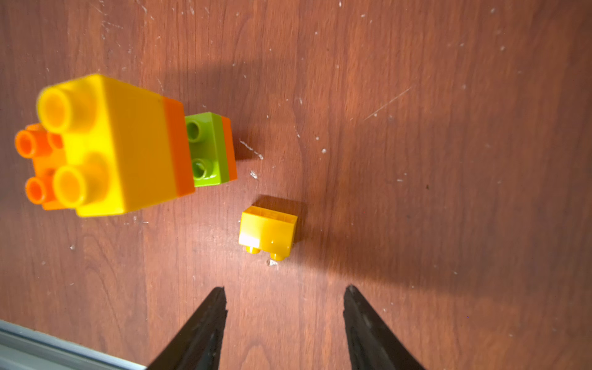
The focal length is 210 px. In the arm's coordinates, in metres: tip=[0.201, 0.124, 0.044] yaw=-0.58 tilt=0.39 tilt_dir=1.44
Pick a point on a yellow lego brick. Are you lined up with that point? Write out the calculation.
Yellow lego brick: at (268, 228)
Where the gripper would land: (297, 261)
Offset right in the picture ≈ -0.015 m
Offset up in the picture ≈ 0.023 m
Picture right, in the arm's axes = (cos(yaw), sin(yaw)) = (cos(-0.58), sin(-0.58)) = (0.836, -0.548)
Picture up, in the arm's axes = (-sin(yaw), cos(yaw)) = (0.548, 0.836)
Move = offset right × picture right + offset up × picture up = -0.015 × (0.836, -0.548) + 0.023 × (0.548, 0.836) = (0.000, 0.027) m
Target = tip + move = (0.201, 0.124) + (0.000, 0.027) = (0.201, 0.151) m
Distance to move = √(0.000² + 0.027²) = 0.027 m
Lined up (within 0.02 m)? 0.027 ≥ 0.02, so no
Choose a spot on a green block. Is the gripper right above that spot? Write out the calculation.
Green block: at (204, 124)
Where the gripper would land: (297, 261)
Offset right in the picture ≈ -0.038 m
Offset up in the picture ≈ 0.074 m
Picture right, in the arm's axes = (cos(yaw), sin(yaw)) = (cos(-0.58), sin(-0.58)) = (0.836, -0.548)
Picture up, in the arm's axes = (-sin(yaw), cos(yaw)) = (0.548, 0.836)
Move = offset right × picture right + offset up × picture up = -0.038 × (0.836, -0.548) + 0.074 × (0.548, 0.836) = (0.009, 0.083) m
Target = tip + move = (0.201, 0.124) + (0.009, 0.083) = (0.210, 0.207) m
Distance to move = √(0.009² + 0.083²) = 0.083 m
Lined up (within 0.02 m)? 0.083 ≥ 0.02, so no
